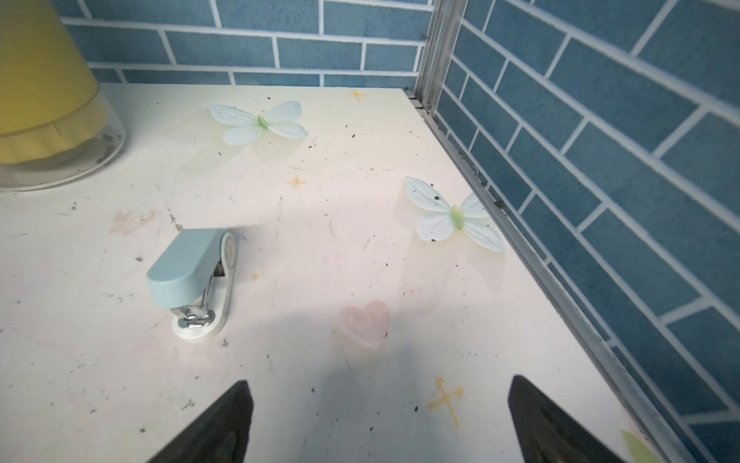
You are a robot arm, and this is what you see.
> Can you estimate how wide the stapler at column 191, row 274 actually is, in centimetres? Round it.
roughly 5cm
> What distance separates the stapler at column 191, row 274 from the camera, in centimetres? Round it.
roughly 13cm
